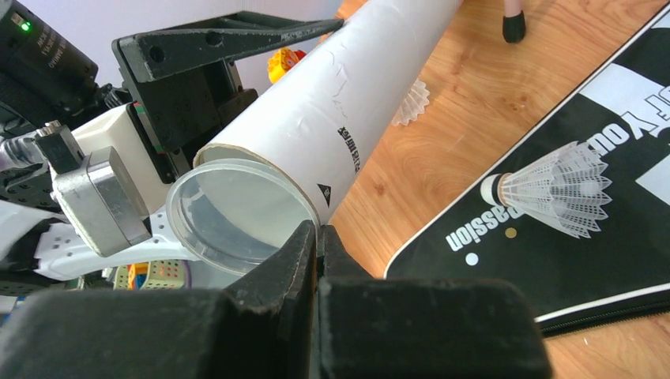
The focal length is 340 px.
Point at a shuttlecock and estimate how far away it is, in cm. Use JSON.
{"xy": [564, 205], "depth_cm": 24.4}
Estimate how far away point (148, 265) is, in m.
0.737
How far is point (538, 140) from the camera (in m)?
0.274
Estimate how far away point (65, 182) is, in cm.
13.9
